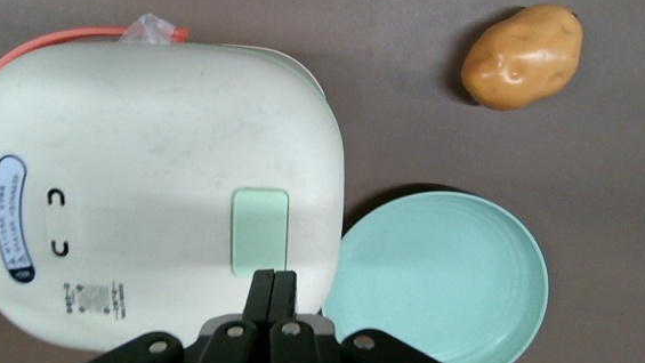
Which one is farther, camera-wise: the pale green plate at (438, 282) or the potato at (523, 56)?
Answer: I think the pale green plate.
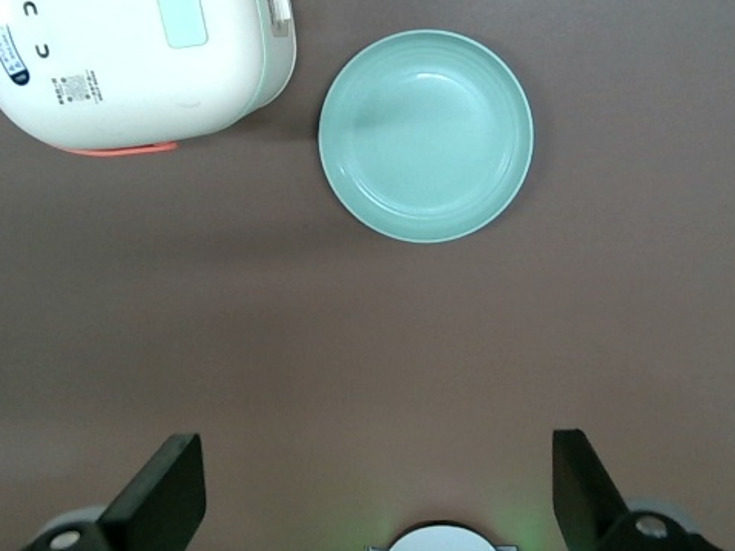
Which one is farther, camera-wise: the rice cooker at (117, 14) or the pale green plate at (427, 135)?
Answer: I think the pale green plate.
